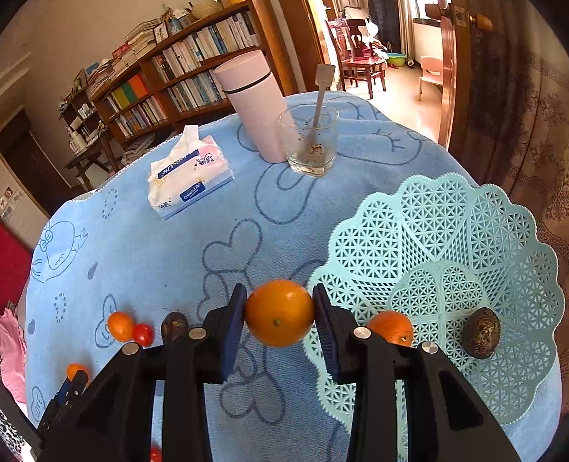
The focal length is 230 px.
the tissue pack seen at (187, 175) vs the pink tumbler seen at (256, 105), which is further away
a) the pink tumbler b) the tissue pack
b
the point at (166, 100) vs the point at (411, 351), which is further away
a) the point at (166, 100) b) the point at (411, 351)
a
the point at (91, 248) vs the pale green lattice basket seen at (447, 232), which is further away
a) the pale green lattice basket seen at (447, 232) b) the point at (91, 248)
b
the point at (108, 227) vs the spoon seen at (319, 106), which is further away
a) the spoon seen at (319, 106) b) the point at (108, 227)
b
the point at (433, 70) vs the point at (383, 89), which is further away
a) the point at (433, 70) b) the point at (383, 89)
b
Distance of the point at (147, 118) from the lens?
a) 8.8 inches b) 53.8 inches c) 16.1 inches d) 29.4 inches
b
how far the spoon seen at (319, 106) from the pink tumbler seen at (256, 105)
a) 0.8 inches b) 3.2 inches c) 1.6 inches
b
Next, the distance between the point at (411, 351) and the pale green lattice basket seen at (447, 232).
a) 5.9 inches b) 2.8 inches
a
